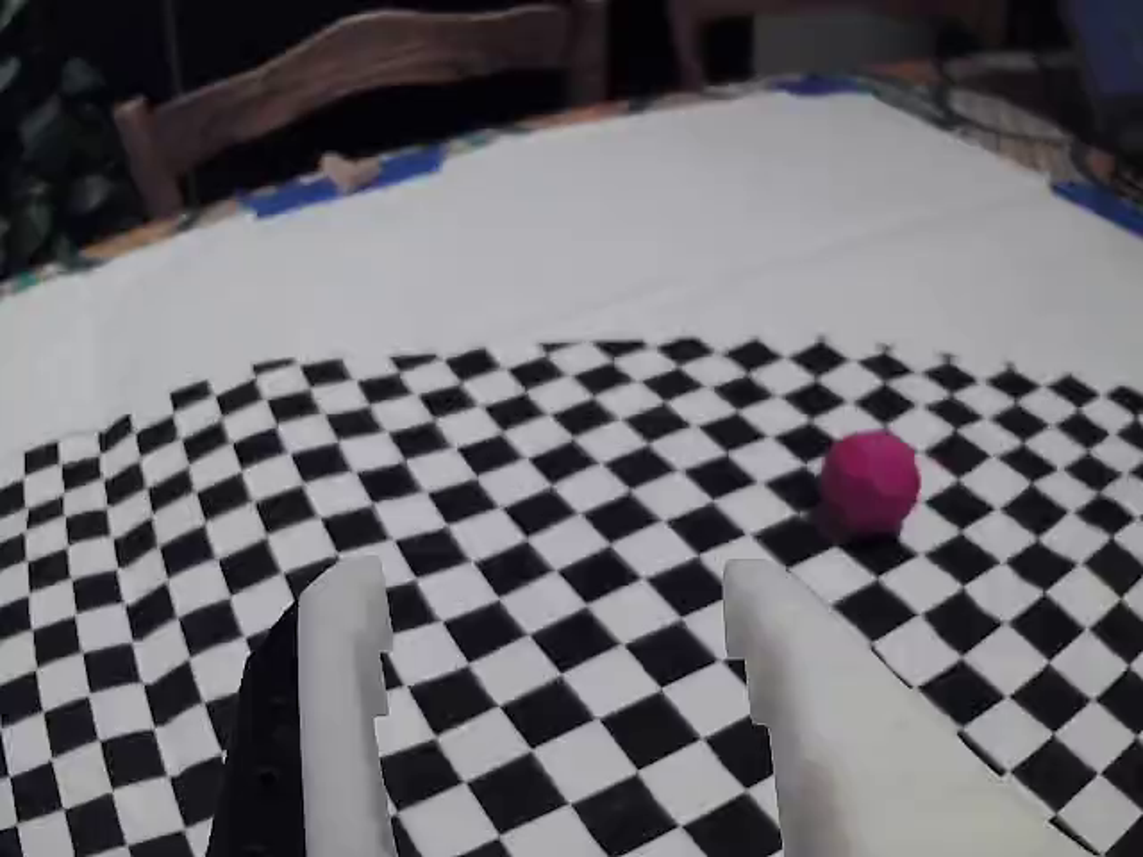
### how far the pink ball at [870, 477] from the checkered cloth at [554, 499]
[A] 2 in [B] 8 in [C] 4 in [D] 1 in
C

### i need the depth for the pink ball
[A] 7 in [B] 2 in [C] 4 in [D] 12 in
D

